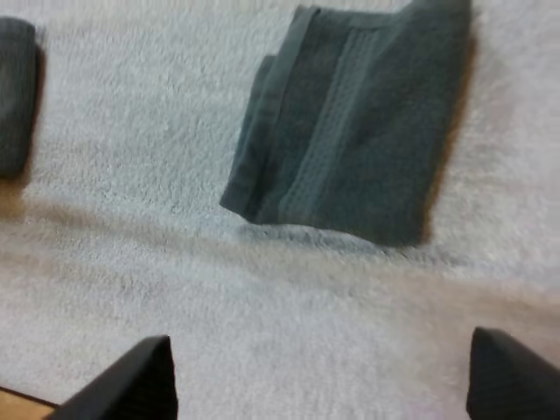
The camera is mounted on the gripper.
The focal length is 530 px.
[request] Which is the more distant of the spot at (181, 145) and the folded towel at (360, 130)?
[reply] The spot at (181, 145)
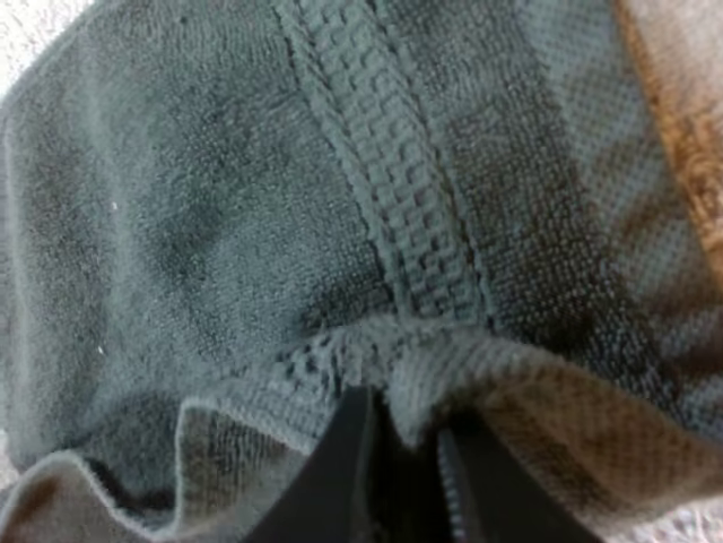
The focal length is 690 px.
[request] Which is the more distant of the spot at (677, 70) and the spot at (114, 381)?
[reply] The spot at (114, 381)
